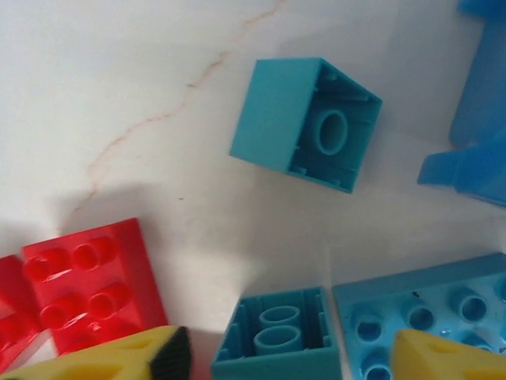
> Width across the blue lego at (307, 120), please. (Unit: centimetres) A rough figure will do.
4 cm
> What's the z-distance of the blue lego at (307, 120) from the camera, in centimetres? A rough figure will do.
Estimated at 10 cm.
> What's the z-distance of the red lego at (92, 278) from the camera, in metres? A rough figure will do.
0.11 m from the camera.
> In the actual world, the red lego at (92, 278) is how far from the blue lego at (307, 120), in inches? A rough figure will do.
Looks like 3 in.
